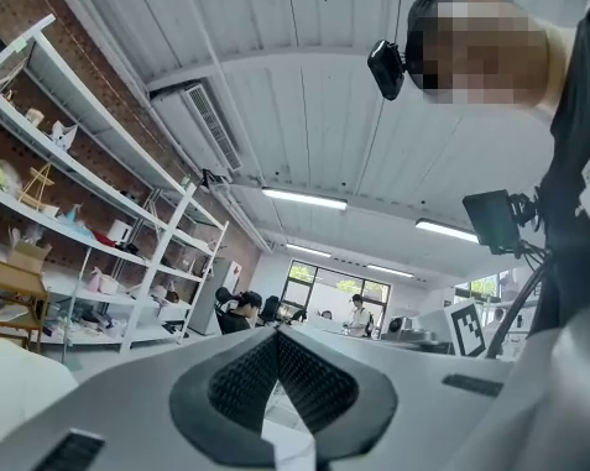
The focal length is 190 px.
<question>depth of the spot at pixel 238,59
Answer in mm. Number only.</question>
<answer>1144</answer>
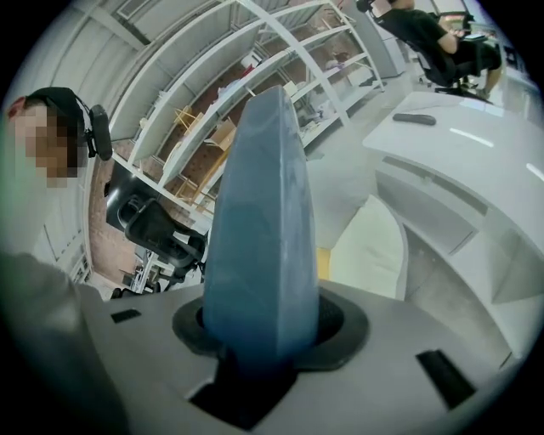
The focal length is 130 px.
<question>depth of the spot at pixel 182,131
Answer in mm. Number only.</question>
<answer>1170</answer>
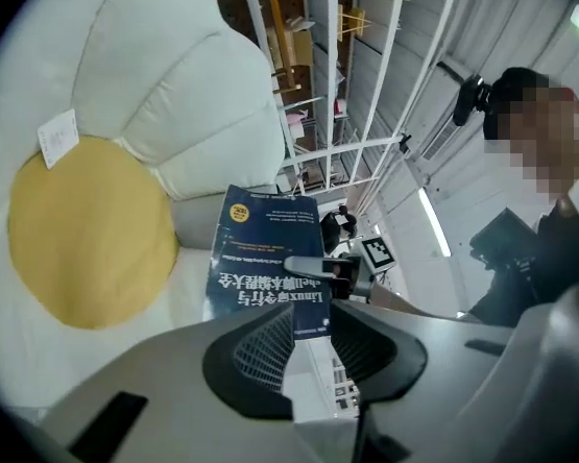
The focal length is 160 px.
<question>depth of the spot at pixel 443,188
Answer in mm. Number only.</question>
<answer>1947</answer>
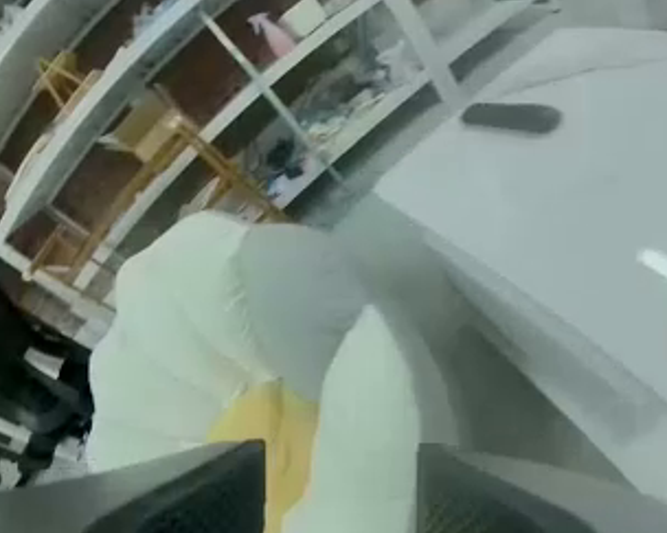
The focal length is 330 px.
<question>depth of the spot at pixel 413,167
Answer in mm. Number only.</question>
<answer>476</answer>
